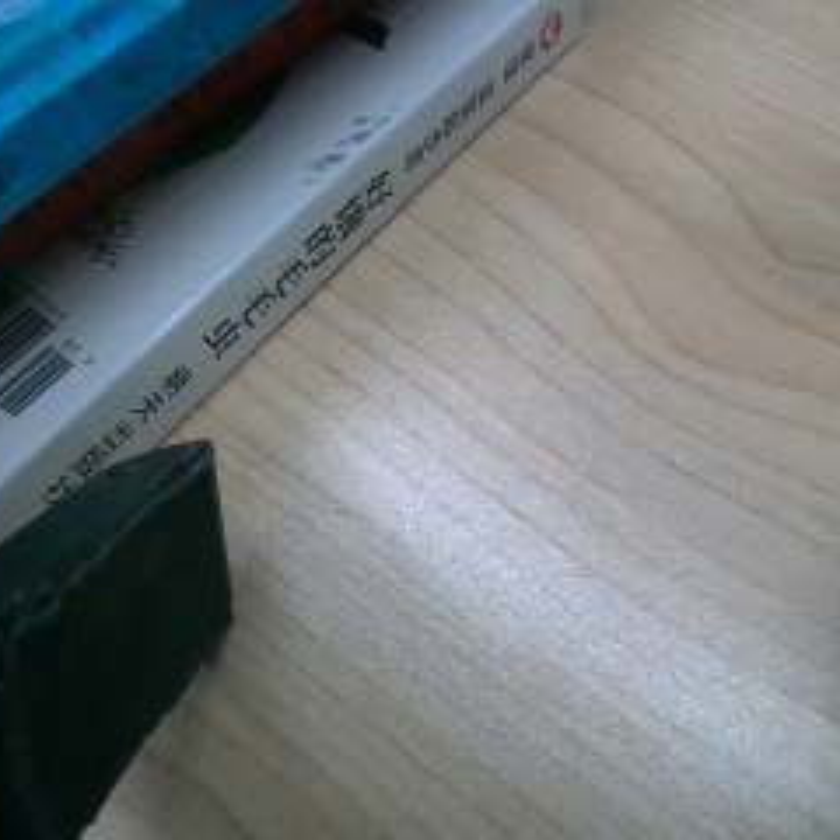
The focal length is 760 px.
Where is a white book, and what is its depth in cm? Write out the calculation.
Location: (218, 264)
Opposite edges: (166, 159), (284, 320)
Apparent span = √((284 - 166)² + (320 - 159)²) = 200 px
Physical span ≈ 2.9 cm
Distance = focal length · physical span / apparent span = 760 · 2.9 / 200 = 11.0 cm
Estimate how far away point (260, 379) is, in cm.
11.3
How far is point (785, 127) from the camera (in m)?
0.136
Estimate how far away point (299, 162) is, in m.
0.112
